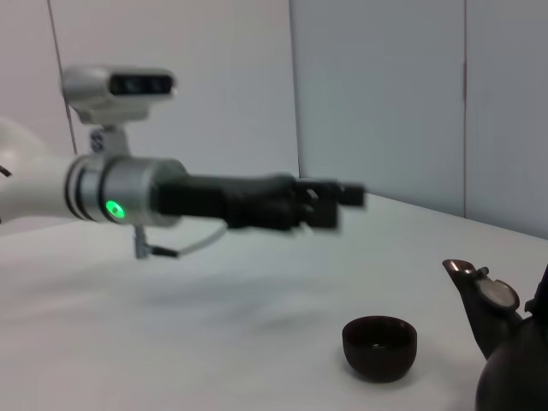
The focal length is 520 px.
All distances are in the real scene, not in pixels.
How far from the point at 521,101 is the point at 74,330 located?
1.713 ft

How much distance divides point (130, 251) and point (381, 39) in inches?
17.99

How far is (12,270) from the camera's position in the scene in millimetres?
620

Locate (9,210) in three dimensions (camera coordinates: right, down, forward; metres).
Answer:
(-0.230, 0.003, 0.447)

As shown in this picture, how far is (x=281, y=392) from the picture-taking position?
1.144 ft

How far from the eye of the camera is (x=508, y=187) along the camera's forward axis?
0.628 m

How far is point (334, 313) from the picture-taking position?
453 millimetres

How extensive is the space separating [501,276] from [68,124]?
626 millimetres

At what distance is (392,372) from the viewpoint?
343 millimetres

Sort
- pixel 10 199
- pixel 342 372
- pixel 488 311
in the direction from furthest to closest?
pixel 10 199 > pixel 342 372 > pixel 488 311

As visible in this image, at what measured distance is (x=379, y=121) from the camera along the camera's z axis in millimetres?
790

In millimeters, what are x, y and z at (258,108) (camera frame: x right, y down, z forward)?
(-39, -176, 927)

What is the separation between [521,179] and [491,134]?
66 millimetres

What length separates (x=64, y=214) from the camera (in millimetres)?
441

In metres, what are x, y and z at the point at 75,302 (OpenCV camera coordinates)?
(-0.201, 0.095, 0.515)

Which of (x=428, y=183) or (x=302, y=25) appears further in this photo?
(x=302, y=25)

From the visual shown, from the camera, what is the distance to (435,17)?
2.180 ft

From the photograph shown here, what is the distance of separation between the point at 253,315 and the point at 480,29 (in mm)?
427

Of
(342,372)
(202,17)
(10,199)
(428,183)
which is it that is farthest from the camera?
(202,17)

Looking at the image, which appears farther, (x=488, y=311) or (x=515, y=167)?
(x=515, y=167)

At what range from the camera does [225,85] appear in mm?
887

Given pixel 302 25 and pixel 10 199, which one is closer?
pixel 10 199

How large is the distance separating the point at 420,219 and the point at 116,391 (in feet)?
1.510
